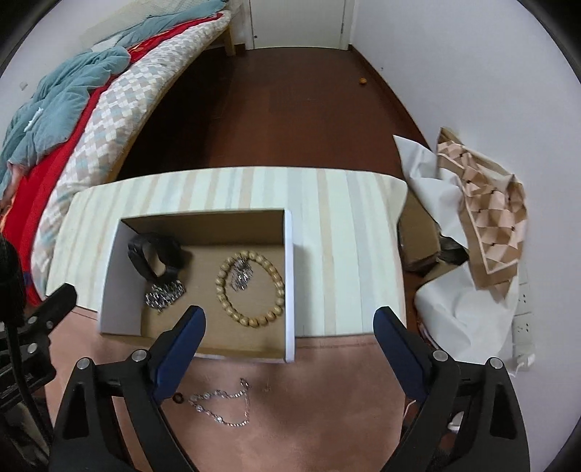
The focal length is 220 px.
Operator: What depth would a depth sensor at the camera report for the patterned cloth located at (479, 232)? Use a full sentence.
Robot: In camera coordinates, the patterned cloth located at (479, 232) has a depth of 46 centimetres.
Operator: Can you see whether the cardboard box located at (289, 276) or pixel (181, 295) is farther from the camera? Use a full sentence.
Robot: Between the cardboard box located at (289, 276) and pixel (181, 295), the more distant from the lens is pixel (181, 295).
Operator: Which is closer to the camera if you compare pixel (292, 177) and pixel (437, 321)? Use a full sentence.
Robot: Between pixel (292, 177) and pixel (437, 321), the one closer to the camera is pixel (292, 177).
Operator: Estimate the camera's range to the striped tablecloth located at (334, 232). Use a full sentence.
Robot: The distance from the camera to the striped tablecloth located at (334, 232) is 25 centimetres.
